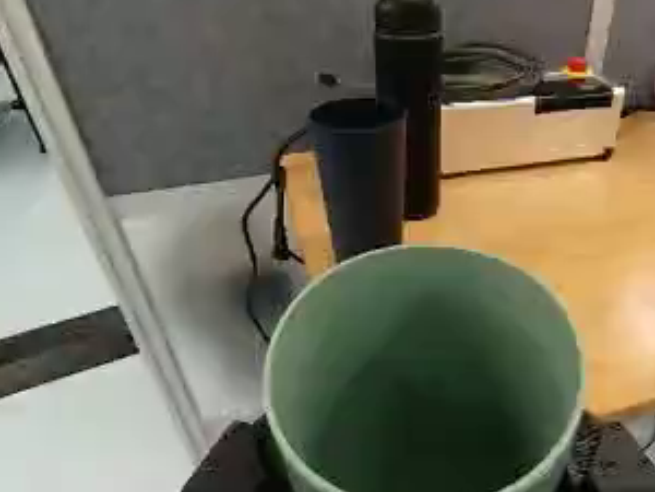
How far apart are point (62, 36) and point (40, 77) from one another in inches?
2.44

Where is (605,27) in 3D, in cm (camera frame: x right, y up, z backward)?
(48.2, 38.1, -87.8)

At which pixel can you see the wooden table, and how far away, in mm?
(638, 228), 590 mm

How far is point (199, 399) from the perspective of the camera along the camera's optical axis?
1122mm

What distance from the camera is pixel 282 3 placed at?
0.807 meters

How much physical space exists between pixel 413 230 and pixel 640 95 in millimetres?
648

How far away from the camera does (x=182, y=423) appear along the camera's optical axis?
1116 millimetres

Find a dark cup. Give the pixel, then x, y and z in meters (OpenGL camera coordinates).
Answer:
[359, 173], at (0.029, 0.062, -0.473)

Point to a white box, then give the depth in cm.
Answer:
[529, 132], 72.3 cm

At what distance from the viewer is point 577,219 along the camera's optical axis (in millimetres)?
617

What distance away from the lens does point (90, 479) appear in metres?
1.221

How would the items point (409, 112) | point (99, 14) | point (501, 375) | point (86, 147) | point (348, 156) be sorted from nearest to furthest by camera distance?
point (501, 375), point (348, 156), point (409, 112), point (99, 14), point (86, 147)

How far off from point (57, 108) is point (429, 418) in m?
0.779

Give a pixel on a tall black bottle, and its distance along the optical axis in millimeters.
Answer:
(411, 86), 574 millimeters

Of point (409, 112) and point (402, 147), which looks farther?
point (409, 112)

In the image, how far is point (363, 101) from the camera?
1.722ft

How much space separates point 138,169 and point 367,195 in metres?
0.522

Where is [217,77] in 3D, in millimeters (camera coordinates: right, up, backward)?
(-154, 242, -843)

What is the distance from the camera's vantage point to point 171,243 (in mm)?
957

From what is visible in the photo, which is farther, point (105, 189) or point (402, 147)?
point (105, 189)

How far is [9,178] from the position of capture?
2.808 m
